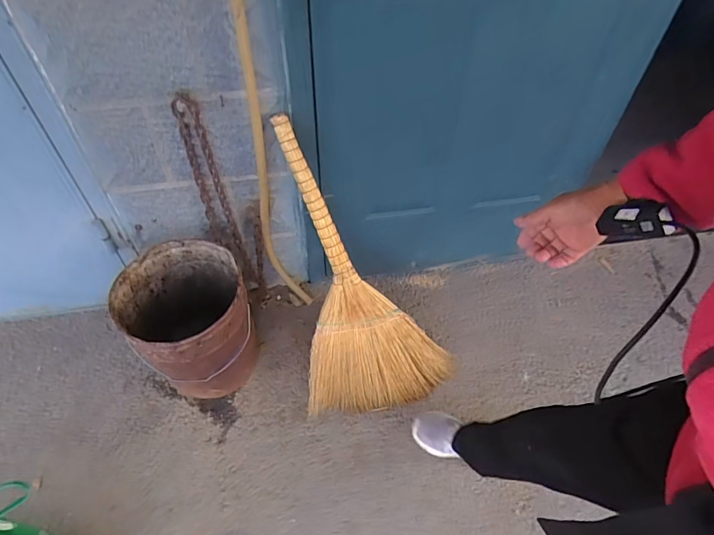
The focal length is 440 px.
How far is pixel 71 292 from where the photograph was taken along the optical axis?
121.1cm

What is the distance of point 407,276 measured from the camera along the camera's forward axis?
4.625ft

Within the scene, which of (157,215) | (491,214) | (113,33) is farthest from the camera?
(491,214)

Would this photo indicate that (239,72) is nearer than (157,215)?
Yes

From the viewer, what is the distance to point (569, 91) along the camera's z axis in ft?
3.539

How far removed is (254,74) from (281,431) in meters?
0.846

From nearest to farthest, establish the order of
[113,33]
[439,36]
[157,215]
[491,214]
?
1. [113,33]
2. [439,36]
3. [157,215]
4. [491,214]

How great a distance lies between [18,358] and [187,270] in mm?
573

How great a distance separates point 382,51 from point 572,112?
51.5cm

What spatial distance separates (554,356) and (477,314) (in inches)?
9.51

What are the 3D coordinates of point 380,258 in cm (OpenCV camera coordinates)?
(7.1, -2.6, 134.6)

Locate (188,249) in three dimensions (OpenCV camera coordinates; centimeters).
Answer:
(-41.3, -4.3, 106.8)

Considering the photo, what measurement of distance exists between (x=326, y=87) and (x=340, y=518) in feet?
3.243

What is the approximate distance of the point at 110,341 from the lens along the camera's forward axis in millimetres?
1232

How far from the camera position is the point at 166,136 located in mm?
947

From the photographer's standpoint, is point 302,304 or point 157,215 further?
point 302,304

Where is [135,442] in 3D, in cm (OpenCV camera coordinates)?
(-55.7, 44.1, 107.7)

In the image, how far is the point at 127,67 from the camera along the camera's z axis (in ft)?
2.728

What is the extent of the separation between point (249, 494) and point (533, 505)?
679 mm

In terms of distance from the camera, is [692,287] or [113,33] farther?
[692,287]

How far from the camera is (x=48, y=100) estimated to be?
84.0 cm

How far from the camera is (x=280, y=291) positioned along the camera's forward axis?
4.404ft

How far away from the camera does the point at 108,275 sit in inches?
46.93
